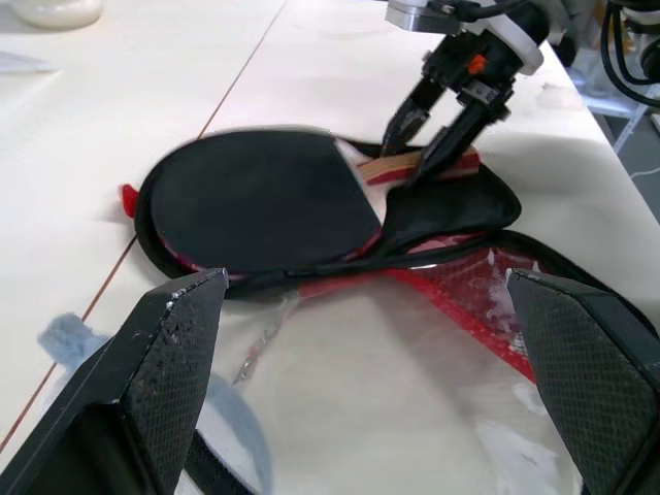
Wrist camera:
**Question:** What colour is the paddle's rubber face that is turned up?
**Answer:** Black

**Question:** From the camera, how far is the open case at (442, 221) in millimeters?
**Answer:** 294 mm

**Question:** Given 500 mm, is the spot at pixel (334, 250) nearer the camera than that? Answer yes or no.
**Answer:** yes

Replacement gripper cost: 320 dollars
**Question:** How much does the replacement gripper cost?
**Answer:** 320 dollars

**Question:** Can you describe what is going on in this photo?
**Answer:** A table tennis paddle with a black face lies on a pale tabletop, together with a black-edged case that has clear plastic and red trim. A robotic gripper at the top right is reaching down to the paddle's handle. Two dark, textured gripper fingers frame the bottom of the view.

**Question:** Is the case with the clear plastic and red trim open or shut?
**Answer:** The case is open.

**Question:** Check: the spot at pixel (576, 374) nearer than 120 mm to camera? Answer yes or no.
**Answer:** yes

